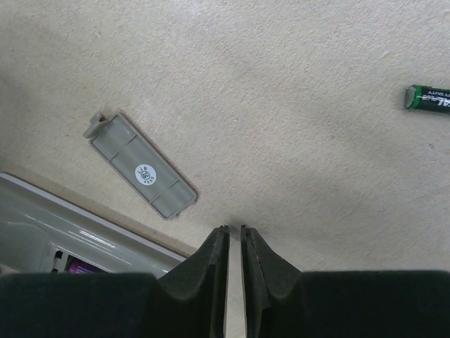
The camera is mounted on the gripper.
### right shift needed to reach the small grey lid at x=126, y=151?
No

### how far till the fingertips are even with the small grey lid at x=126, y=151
It's 27 mm.

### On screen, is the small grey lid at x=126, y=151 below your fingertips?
No.

